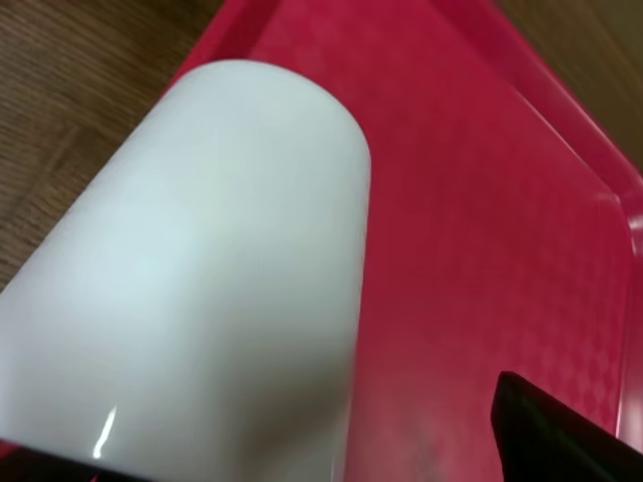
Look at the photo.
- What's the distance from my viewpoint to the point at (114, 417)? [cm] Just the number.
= 7.1
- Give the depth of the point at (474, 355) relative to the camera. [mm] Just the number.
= 191
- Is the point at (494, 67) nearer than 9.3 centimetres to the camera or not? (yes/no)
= no
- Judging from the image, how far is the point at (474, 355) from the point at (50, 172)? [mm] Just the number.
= 174
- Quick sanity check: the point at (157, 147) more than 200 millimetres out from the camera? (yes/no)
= no
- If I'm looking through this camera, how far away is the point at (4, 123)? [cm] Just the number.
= 11.7
